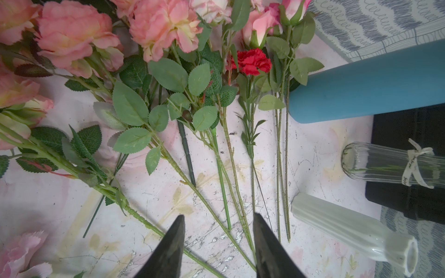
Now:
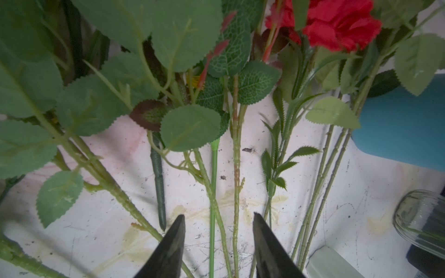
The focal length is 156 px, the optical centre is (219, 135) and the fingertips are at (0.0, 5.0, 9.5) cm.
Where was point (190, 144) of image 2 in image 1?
[206, 125]
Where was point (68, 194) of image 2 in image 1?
[155, 159]
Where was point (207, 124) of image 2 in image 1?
[212, 113]
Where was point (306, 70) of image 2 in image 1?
[250, 84]
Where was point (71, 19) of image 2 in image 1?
[146, 86]
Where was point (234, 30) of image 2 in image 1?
[213, 75]
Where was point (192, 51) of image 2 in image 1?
[201, 87]
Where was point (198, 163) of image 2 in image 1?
[209, 139]
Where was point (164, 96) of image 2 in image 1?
[189, 108]
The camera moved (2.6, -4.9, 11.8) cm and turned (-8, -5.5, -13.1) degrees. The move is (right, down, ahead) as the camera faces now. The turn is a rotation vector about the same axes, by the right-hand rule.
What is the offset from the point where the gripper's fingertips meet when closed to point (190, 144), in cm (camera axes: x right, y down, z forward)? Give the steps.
In image 1: (206, 125)
Lens distortion: small
With the camera's turn undone = (206, 125) rotated by (8, 5.5, 13.1) degrees = (226, 102)
Shift in y = 102 - 144 = -42 px
Pixels from centre = 102 - 135 = -33 px
Depth = (focal length · move down - pixels from centre · move ahead) / shift = (156 · (-4.9) - (-33) · 11.8) / (-42) = (-764.4 - (-389.4)) / (-42) = -375 / (-42) = 8.9 cm
Right of the camera = (x - centre x) · depth / focal length = (190 - 219) · 8.9 / 156 = -1.7 cm
Down from the camera = (y - centre y) · depth / focal length = (144 - 135) · 8.9 / 156 = 0.5 cm
Offset = (right, down, depth) - fingertips = (-1.7, 0.5, 8.9) - (0.0, 5.0, 9.5) = (-1.7, -4.5, -0.6) cm
Between the fingers? no
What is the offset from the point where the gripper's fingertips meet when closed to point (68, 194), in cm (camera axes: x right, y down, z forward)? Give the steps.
In image 1: (155, 159)
Lens distortion: small
With the camera's turn undone = (155, 159) rotated by (8, 5.5, 13.1) degrees = (171, 124)
Shift in x = 171 - 68 = 103 px
Pixels from centre = 171 - 219 = -48 px
Depth = (focal length · move right - pixels from centre · move ahead) / shift = (156 · 2.6 - (-48) · 11.8) / 103 = (405.6 - (-566.4)) / 103 = 972 / 103 = 9.4 cm
Right of the camera ≈ -9.2 cm
Down from the camera ≈ 3.3 cm
Offset = (right, down, depth) - fingertips = (-9.2, 3.3, 9.4) - (0.0, 5.0, 9.5) = (-9.2, -1.7, -0.1) cm
Between the fingers? no
